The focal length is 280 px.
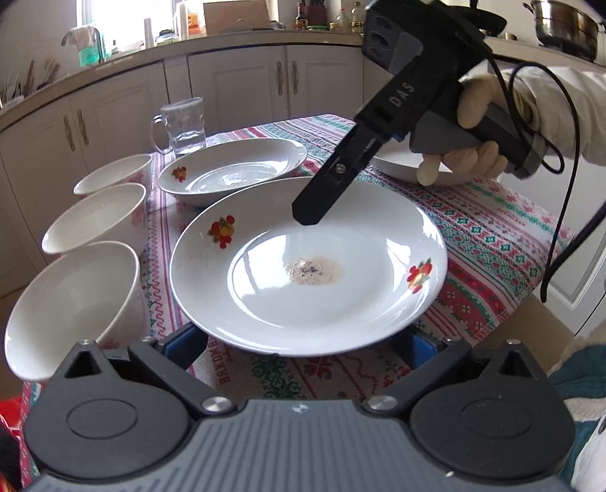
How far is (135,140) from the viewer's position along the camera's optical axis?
33.45 inches

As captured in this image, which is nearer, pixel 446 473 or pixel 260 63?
pixel 446 473

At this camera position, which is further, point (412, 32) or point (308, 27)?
point (308, 27)

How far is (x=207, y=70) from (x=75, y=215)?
0.881 metres

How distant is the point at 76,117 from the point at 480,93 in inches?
44.46

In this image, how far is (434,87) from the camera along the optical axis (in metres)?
0.125

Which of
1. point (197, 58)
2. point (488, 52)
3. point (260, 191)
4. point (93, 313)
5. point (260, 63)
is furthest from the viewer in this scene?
point (260, 63)

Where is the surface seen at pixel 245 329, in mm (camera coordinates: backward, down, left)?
(-147, 40, 30)

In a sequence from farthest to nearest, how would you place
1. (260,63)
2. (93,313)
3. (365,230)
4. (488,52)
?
(260,63)
(365,230)
(93,313)
(488,52)

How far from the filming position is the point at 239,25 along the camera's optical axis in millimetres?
1059

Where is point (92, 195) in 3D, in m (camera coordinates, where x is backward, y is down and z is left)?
(-0.231, -0.062, 0.217)

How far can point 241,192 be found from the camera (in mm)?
231

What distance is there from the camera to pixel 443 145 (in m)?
0.171

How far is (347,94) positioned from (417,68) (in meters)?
1.176

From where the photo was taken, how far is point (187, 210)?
11.58 inches

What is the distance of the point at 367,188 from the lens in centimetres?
22.6

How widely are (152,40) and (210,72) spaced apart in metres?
0.541

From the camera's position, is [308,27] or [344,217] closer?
[344,217]

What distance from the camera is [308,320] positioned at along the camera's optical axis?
15.9 centimetres

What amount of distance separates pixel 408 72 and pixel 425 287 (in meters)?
0.119

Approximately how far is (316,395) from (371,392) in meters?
0.028

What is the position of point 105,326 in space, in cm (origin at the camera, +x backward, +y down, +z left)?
(-15.3, 4.9, 13.2)

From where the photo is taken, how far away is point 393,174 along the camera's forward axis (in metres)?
0.296
